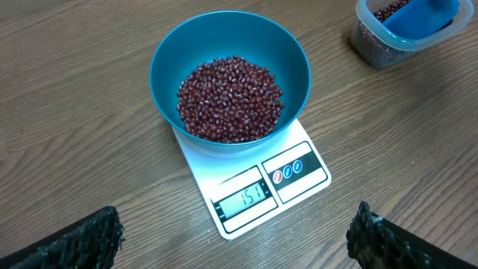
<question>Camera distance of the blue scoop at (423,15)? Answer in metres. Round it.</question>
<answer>0.33 metres</answer>
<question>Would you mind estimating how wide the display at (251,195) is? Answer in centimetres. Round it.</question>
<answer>2 centimetres</answer>
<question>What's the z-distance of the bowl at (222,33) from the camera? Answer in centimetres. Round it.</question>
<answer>30 centimetres</answer>
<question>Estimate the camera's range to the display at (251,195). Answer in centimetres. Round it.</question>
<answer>29 centimetres</answer>
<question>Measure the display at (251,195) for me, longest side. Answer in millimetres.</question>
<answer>51 millimetres</answer>
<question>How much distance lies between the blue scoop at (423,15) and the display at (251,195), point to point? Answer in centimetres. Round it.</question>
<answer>34 centimetres</answer>
